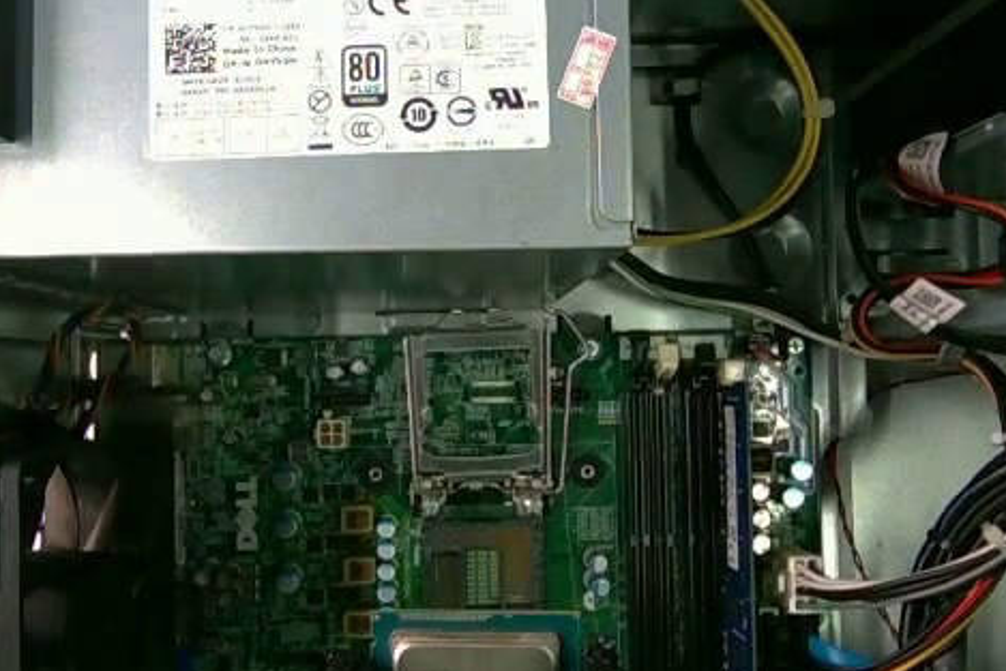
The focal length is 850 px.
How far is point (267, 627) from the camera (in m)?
0.302
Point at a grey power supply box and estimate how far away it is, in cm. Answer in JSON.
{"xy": [329, 67], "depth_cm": 16.5}
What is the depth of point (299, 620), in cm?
30.2
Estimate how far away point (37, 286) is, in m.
0.205
